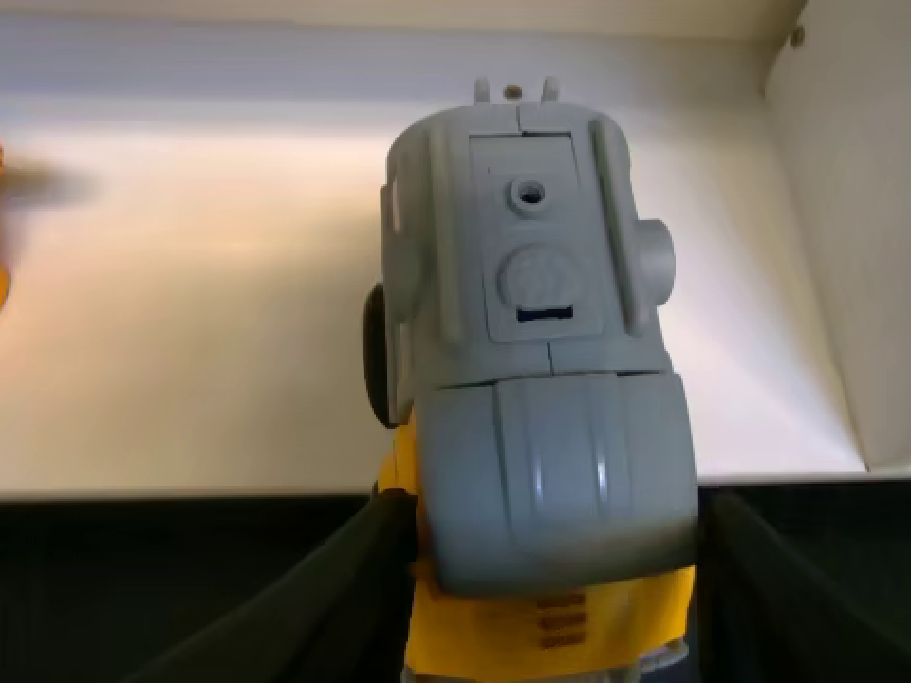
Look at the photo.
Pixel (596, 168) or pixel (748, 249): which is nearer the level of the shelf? pixel (748, 249)
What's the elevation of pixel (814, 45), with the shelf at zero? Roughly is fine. approximately 4 cm
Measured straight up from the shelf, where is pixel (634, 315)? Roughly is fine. approximately 11 cm
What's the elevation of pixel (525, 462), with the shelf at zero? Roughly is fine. approximately 10 cm
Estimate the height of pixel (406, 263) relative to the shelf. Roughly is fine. approximately 10 cm
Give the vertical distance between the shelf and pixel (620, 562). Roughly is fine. approximately 10 cm
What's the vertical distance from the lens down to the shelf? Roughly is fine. approximately 19 cm
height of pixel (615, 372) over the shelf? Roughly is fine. approximately 11 cm
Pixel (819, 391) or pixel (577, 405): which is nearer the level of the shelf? pixel (819, 391)
